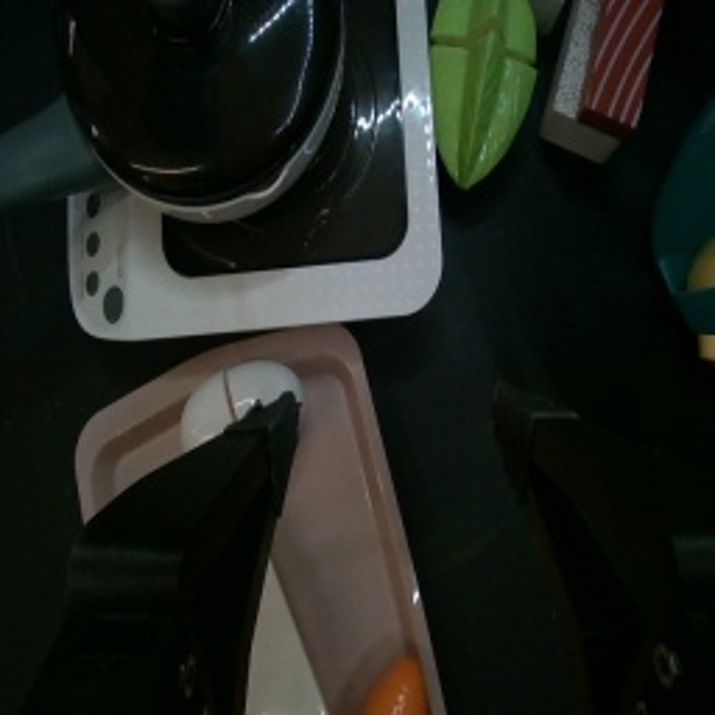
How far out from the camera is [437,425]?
24.4cm

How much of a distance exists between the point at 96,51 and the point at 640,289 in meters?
0.279

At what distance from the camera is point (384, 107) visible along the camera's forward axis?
0.706ft

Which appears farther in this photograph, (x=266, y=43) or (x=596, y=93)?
(x=596, y=93)

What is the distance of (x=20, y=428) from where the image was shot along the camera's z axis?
24.4 centimetres

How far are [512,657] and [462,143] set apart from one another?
0.204 meters

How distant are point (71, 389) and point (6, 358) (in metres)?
0.042

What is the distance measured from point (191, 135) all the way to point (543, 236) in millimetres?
196

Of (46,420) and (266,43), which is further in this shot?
(46,420)

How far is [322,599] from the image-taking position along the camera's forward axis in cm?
23.3

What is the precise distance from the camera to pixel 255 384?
211 millimetres

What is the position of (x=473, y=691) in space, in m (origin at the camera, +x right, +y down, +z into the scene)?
(0.060, 0.132, 0.228)

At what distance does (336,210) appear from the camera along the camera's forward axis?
0.210 m

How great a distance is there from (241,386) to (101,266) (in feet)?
0.268

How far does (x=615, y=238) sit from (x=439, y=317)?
11.1 cm

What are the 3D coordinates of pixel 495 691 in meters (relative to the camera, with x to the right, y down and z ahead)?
(0.071, 0.132, 0.228)

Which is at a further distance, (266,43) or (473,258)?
(473,258)

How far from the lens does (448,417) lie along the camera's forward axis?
244mm

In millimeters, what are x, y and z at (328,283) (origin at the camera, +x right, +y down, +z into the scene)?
(-15, -26, 209)

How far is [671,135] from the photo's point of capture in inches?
10.38

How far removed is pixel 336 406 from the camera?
0.244 metres
